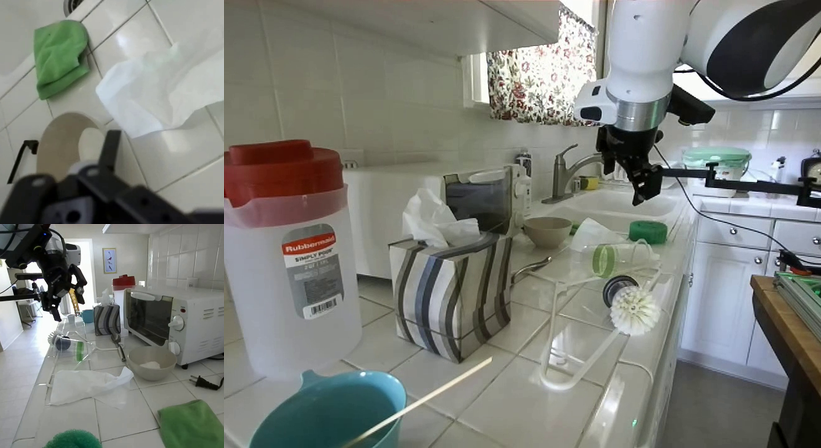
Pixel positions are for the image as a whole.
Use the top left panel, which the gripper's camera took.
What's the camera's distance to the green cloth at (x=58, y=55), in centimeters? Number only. 47.0
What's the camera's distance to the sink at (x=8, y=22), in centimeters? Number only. 78.9
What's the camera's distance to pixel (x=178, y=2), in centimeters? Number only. 38.0
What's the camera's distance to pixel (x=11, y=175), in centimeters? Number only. 53.0
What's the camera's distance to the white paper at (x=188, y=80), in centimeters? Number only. 34.2
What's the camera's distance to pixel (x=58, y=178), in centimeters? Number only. 41.2
